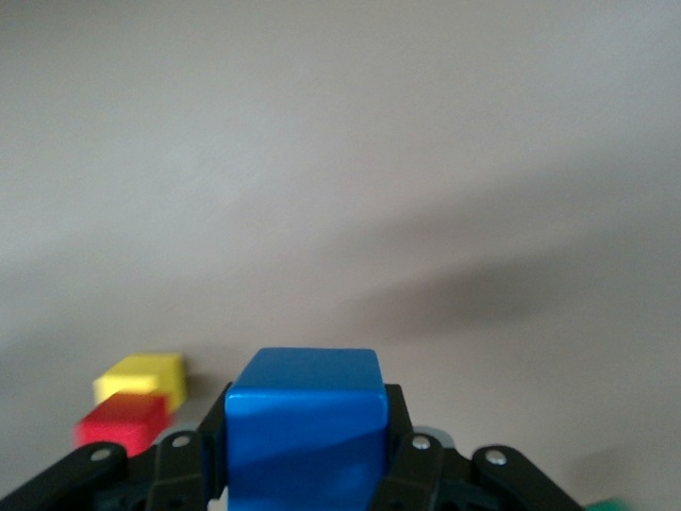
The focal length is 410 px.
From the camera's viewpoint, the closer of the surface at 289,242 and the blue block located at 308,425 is the blue block located at 308,425.
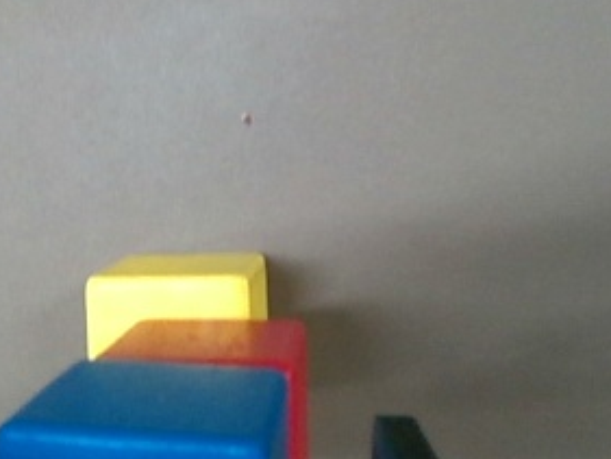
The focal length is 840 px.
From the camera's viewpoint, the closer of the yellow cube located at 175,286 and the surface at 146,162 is the yellow cube located at 175,286.
